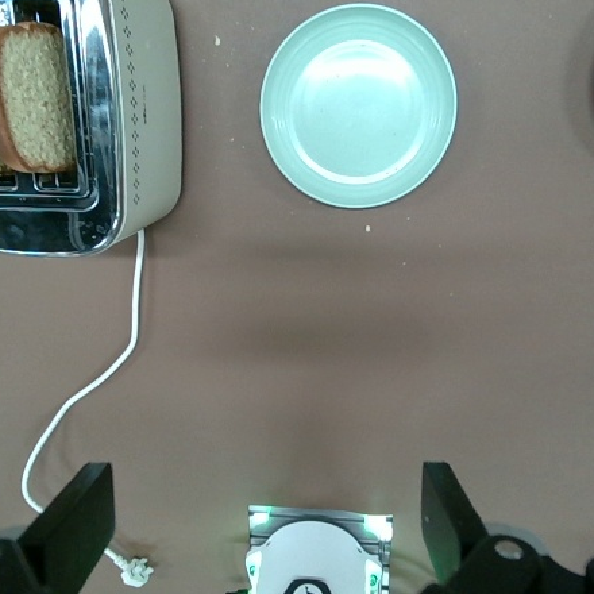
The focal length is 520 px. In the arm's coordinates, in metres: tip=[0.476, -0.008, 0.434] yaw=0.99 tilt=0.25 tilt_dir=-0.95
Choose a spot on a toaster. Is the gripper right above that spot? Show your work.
Toaster: at (111, 12)
Where the gripper would land: (329, 205)
Error right in the picture ≈ -0.153 m
Error up in the picture ≈ 0.176 m
Picture right, in the arm's axes = (cos(yaw), sin(yaw)) = (cos(0.99), sin(0.99)) = (0.549, 0.836)
Picture up, in the arm's axes = (-sin(yaw), cos(yaw)) = (-0.836, 0.549)
Move = error right * picture right + error up * picture up = -0.153 * (0.549, 0.836) + 0.176 * (-0.836, 0.549) = (-0.231, -0.031) m
Goal = tip + move = (0.476, -0.008) + (-0.231, -0.031) = (0.245, -0.039) m
Distance to move = sqrt((-0.231)^2 + (-0.031)^2) = 0.233 m
Lined up (within 0.02 m)? 0.233 >= 0.02, so no
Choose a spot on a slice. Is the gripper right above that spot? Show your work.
Slice: at (23, 77)
Where the gripper would land: (329, 205)
Error right in the picture ≈ -0.208 m
Error up in the picture ≈ 0.131 m
Picture right, in the arm's axes = (cos(yaw), sin(yaw)) = (cos(0.99), sin(0.99)) = (0.549, 0.836)
Picture up, in the arm's axes = (-sin(yaw), cos(yaw)) = (-0.836, 0.549)
Move = error right * picture right + error up * picture up = -0.208 * (0.549, 0.836) + 0.131 * (-0.836, 0.549) = (-0.224, -0.102) m
Goal = tip + move = (0.476, -0.008) + (-0.224, -0.102) = (0.252, -0.110) m
Distance to move = sqrt((-0.224)^2 + (-0.102)^2) = 0.246 m
Lined up (within 0.02 m)? 0.246 >= 0.02, so no
